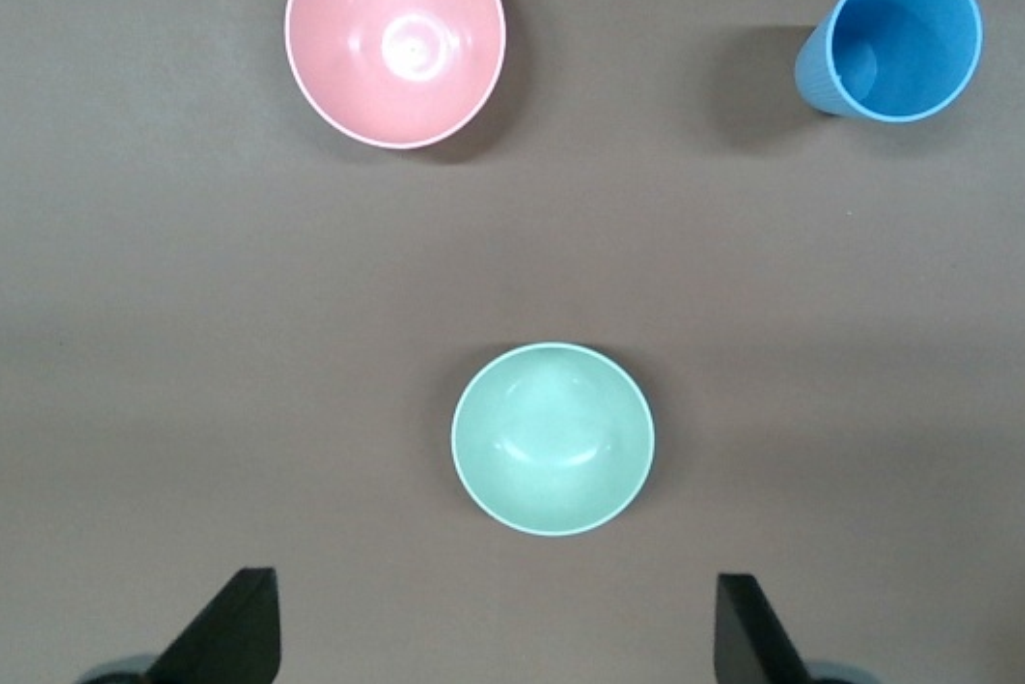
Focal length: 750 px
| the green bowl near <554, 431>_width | 13.8 cm |
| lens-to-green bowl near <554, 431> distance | 54.9 cm |
